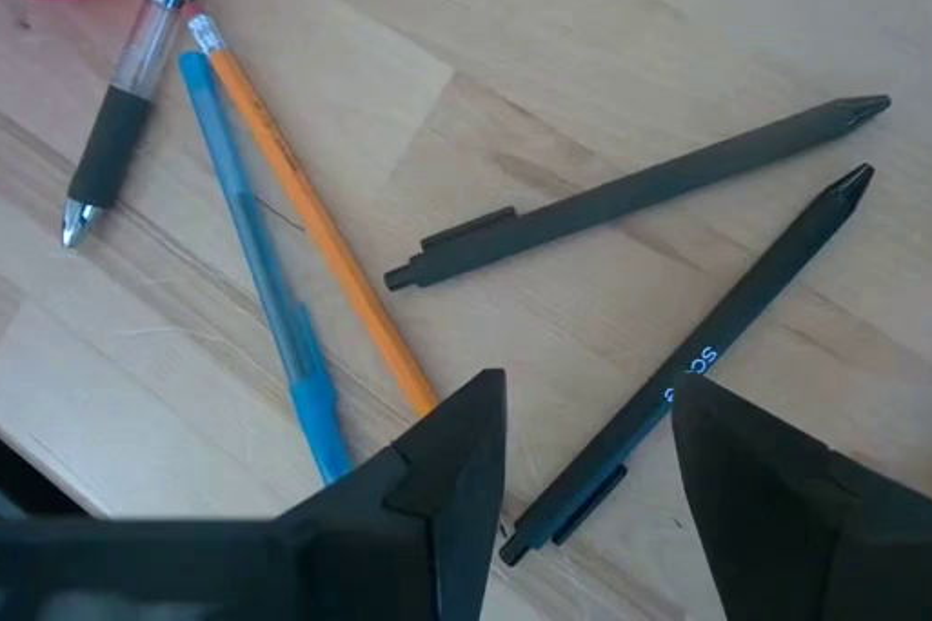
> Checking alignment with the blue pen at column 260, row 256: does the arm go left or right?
To bring the tool in line with the blue pen at column 260, row 256, nudge it left.
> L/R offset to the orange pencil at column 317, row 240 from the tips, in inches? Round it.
Taken left-right from the claw, the orange pencil at column 317, row 240 is located 3 in left.
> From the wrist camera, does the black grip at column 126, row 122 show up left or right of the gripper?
In this image, the black grip at column 126, row 122 sits on the gripper's left.
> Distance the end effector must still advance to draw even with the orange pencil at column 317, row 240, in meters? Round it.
Ignoring sideways offset, the orange pencil at column 317, row 240 is ahead of the fingertips along the tool axis by 0.08 m.
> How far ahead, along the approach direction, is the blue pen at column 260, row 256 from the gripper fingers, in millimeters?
Ignoring sideways offset, the blue pen at column 260, row 256 is ahead of the fingertips along the tool axis by 81 mm.
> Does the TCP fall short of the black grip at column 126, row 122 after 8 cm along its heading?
Yes.
